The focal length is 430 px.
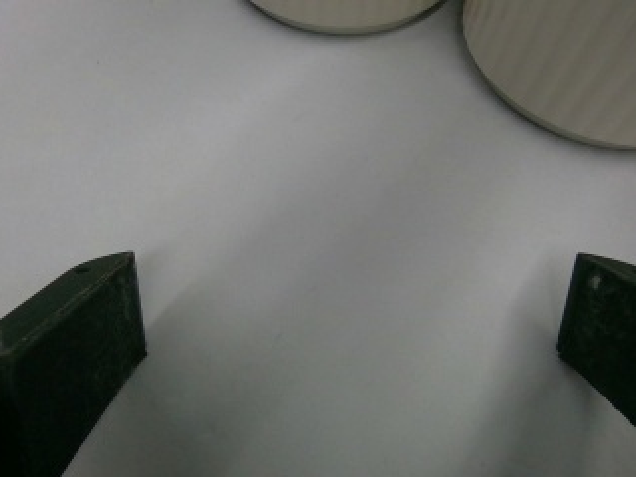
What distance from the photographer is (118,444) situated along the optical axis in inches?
3.44

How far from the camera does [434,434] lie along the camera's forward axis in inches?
3.49

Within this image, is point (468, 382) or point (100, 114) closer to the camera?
point (468, 382)

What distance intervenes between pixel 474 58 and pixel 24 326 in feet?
0.424

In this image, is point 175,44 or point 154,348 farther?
point 175,44

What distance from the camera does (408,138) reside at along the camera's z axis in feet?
0.402

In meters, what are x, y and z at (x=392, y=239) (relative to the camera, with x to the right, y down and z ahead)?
(0.019, 0.000, 0.108)

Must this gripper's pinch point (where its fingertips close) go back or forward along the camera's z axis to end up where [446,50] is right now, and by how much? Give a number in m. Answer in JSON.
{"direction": "forward", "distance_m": 0.024}

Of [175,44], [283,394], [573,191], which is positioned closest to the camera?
[283,394]

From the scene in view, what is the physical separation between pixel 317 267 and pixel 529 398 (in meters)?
0.054

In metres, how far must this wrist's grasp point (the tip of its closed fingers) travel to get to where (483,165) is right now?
0.047

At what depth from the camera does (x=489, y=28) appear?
0.384ft

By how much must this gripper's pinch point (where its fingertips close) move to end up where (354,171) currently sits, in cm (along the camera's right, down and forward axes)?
(0.2, -2.6, 0.4)

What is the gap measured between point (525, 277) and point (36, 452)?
101 millimetres

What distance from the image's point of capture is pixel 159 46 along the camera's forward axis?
139 millimetres

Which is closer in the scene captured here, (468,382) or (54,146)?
(468,382)

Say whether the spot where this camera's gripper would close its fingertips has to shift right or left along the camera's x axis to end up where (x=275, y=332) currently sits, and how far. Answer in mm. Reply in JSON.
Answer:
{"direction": "left", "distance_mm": 18}

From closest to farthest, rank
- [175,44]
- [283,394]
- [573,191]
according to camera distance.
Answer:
[283,394] < [573,191] < [175,44]

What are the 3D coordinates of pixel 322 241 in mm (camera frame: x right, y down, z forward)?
(1, 1, 108)

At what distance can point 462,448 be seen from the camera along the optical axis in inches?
3.45

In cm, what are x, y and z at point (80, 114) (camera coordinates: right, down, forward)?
(-7.0, -3.7, 12.6)

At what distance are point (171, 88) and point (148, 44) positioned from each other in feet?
0.073

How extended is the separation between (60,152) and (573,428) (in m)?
0.144

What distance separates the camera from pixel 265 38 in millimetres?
140

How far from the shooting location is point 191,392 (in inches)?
3.63

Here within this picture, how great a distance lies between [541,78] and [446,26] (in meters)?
0.046

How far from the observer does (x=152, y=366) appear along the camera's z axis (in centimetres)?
9.4
